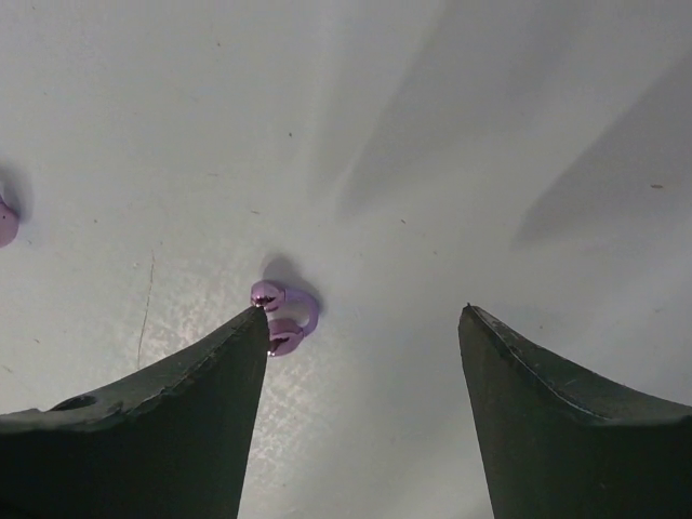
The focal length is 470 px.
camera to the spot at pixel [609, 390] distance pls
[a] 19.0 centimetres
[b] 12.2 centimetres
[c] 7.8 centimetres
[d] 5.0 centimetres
c
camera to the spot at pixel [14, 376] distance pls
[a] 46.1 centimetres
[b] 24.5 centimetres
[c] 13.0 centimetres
b
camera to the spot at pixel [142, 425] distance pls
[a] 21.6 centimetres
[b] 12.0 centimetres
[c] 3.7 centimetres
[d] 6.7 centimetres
d
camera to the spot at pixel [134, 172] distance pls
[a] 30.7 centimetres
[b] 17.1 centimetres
b
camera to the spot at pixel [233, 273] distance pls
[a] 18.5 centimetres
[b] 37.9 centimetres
a
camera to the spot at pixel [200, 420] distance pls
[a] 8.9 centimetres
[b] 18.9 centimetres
a
